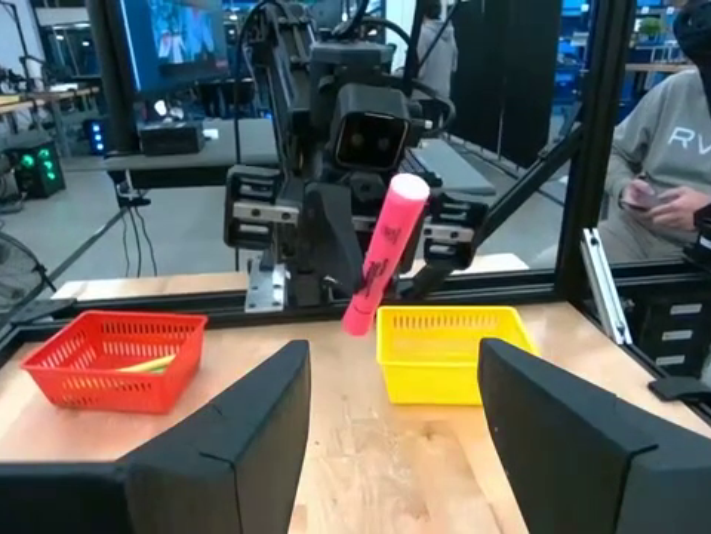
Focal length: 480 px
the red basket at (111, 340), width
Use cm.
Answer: 16.3
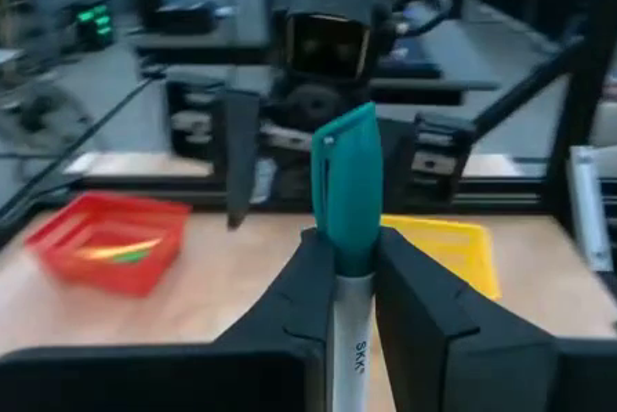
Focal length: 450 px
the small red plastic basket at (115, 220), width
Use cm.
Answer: 16.1
